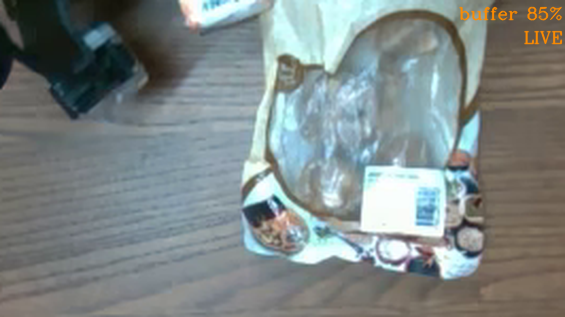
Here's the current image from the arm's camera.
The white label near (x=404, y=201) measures 5.0 centimeters across.
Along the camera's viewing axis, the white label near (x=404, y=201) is 40.9 centimeters out.
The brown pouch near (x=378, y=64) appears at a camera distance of 41.9 centimeters.
